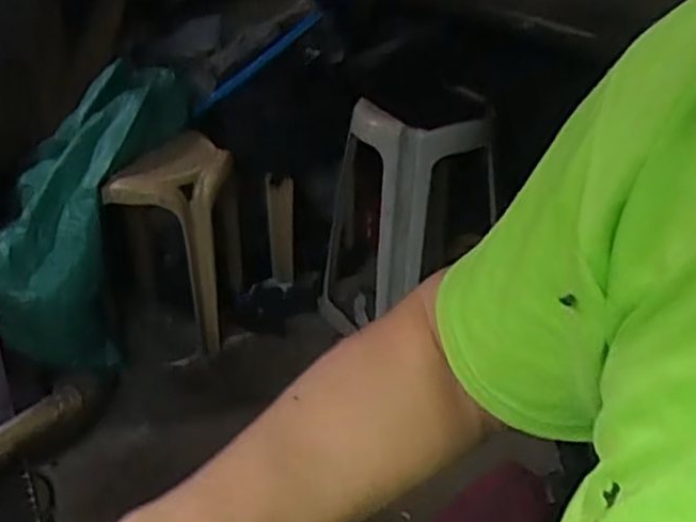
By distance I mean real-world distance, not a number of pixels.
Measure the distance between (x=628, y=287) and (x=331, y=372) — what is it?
183 millimetres

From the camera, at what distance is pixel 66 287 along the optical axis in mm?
1479

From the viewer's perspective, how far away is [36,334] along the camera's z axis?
1478mm

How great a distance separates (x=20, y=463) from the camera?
1.417 feet

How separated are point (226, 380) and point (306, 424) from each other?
4.425ft

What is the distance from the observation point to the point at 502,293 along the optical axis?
0.997ft

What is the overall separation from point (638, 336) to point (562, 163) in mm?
72

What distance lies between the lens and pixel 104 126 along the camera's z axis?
5.096ft

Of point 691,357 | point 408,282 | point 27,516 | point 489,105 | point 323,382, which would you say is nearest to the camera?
point 691,357

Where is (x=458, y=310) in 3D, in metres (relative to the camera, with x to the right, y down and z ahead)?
(0.050, 0.023, 0.344)

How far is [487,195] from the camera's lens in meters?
1.593

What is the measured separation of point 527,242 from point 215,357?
1.465 meters

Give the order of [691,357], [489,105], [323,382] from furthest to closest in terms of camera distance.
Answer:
[489,105] → [323,382] → [691,357]

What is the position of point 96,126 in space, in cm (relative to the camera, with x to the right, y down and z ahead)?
(-54.6, -29.2, 155.6)

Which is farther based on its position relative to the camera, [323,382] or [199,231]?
[199,231]

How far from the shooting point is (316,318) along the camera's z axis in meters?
1.817

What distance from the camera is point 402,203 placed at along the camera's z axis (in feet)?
4.670

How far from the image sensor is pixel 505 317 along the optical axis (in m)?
0.302

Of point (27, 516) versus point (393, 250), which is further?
point (393, 250)

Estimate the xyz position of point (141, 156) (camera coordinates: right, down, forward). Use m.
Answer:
(-0.432, -0.219, 1.506)

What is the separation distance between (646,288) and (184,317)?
1.617 meters

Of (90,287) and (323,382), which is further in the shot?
(90,287)

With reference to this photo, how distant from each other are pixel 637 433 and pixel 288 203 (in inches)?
68.55
